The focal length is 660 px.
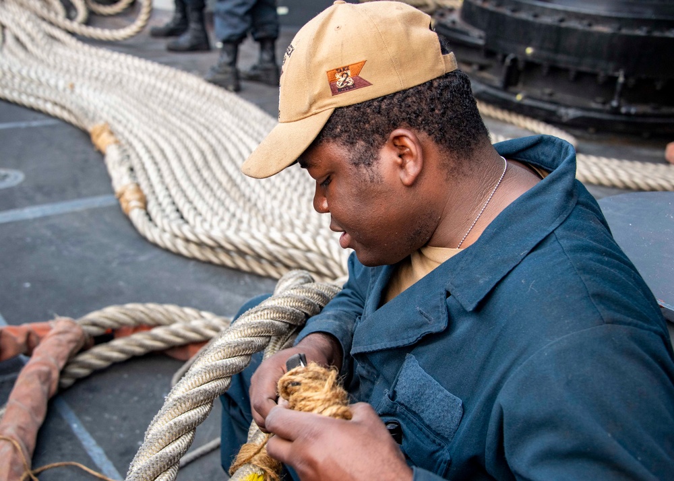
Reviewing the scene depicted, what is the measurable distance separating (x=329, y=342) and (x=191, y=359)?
25.1 inches

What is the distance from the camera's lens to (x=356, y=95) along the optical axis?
1113mm

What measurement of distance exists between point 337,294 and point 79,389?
88cm

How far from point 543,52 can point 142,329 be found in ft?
9.00

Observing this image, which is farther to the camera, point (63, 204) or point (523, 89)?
point (523, 89)

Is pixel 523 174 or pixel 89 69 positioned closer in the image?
pixel 523 174

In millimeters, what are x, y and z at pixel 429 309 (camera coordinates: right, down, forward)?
(158, 118, 1129)

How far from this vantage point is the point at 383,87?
111 centimetres

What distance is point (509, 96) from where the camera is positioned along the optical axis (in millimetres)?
3957

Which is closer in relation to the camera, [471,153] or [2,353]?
[471,153]

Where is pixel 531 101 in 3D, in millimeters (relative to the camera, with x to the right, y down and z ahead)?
(1140, -816, 3881)

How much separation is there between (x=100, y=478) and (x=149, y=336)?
19.0 inches

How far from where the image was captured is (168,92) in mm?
4062

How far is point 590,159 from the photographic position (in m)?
3.26

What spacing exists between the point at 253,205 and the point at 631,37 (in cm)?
219

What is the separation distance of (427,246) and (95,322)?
1.27 metres

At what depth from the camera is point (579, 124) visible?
381cm

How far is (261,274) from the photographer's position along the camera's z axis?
101 inches

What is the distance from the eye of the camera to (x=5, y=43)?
4.65 meters

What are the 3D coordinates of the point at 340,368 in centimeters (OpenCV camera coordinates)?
(1, 29, 149)

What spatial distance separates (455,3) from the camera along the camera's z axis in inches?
213

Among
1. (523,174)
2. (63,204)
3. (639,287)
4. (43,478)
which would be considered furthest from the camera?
(63,204)

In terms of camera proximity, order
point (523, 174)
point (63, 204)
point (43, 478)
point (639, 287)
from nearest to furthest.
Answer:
point (639, 287)
point (523, 174)
point (43, 478)
point (63, 204)
